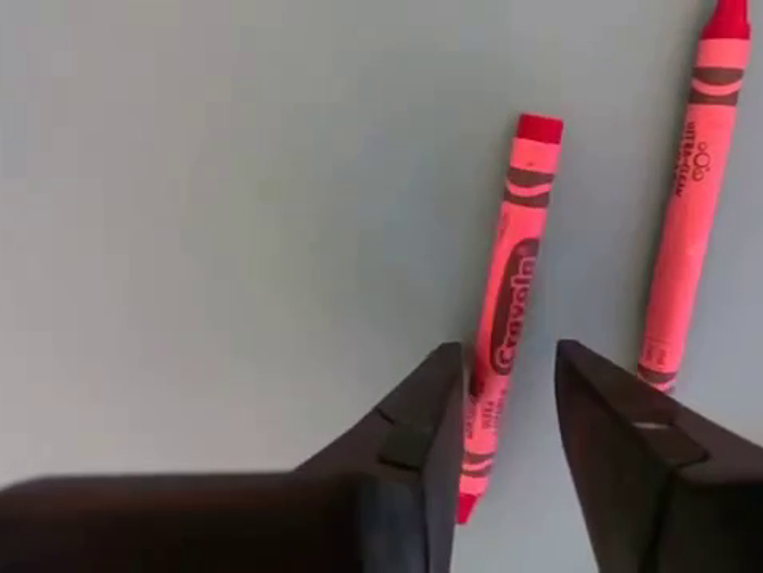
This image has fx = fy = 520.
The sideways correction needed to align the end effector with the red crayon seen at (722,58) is 4 cm to the right.
